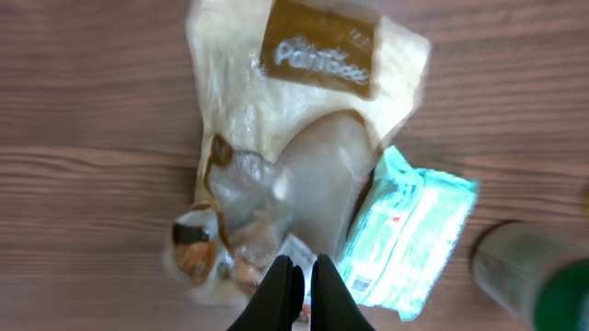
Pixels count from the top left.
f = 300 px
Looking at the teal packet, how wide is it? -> Looks like 3.0 in.
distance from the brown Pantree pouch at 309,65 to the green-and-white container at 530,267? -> About 7.8 in, straight-line.
